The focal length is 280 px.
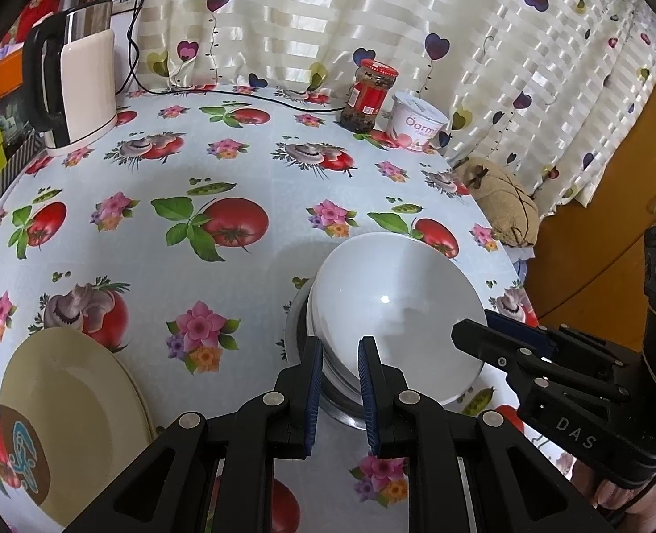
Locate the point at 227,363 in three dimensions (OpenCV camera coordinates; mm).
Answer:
(-74, 70, 182)

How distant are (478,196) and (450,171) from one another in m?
0.196

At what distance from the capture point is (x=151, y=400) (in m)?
0.147

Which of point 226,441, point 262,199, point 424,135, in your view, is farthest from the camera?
point 424,135

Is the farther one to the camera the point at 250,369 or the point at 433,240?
the point at 433,240

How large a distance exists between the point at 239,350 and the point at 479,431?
0.561 ft

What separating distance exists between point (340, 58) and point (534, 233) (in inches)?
25.38

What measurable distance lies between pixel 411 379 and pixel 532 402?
0.083 metres

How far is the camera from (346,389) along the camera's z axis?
0.419 feet

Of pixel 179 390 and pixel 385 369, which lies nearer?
pixel 385 369

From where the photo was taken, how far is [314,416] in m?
0.079

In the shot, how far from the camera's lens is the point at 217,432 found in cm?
6.6

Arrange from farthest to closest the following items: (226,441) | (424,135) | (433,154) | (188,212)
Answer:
(433,154) → (424,135) → (188,212) → (226,441)

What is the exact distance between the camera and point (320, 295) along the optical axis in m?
0.137

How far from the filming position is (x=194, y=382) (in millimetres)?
166

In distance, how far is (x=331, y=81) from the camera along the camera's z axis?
0.480 m

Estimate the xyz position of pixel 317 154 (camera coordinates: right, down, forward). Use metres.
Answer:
(-0.016, -0.160, 0.371)

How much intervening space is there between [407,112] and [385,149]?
3.27 inches

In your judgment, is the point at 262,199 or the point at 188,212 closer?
the point at 188,212

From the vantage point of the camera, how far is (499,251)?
1.172 feet

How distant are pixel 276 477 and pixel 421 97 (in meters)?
0.709

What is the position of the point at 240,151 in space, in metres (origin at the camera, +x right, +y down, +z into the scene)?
(-0.116, -0.152, 0.328)

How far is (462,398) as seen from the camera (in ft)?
0.698
